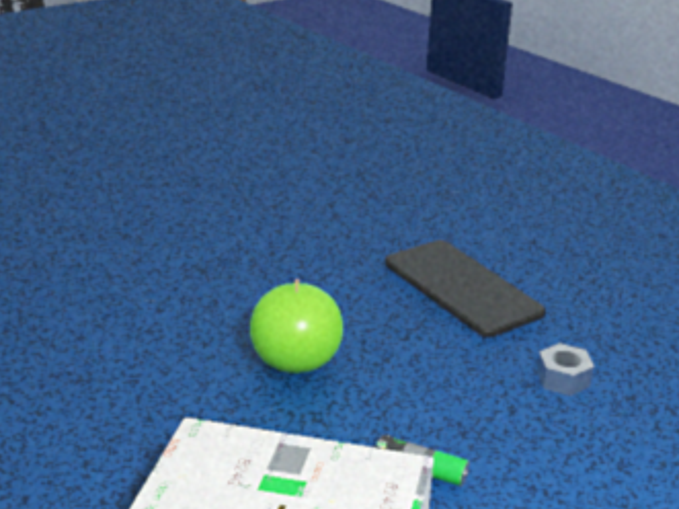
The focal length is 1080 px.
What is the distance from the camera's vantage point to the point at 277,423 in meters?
0.797

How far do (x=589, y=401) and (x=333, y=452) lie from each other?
0.247 meters

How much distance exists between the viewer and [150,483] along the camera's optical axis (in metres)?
0.657

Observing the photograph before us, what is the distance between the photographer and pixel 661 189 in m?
1.181

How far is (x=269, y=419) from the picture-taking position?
802 millimetres

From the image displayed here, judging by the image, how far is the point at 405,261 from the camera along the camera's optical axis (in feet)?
3.285

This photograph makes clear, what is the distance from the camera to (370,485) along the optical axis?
0.658m

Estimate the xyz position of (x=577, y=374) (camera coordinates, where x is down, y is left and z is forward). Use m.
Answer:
(0.094, -0.186, 0.828)

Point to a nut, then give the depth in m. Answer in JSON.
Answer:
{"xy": [565, 370], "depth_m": 0.831}

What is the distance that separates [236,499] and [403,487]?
101 mm

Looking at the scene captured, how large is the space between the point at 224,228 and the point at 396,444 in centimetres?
38.1

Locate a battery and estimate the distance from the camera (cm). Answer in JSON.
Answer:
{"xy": [444, 462], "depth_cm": 73.6}

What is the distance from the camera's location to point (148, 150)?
121.9 centimetres

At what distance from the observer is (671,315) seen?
37.32 inches

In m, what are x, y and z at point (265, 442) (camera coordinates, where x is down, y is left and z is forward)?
(0.120, 0.047, 0.693)

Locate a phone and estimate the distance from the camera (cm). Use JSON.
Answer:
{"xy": [464, 288], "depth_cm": 96.2}
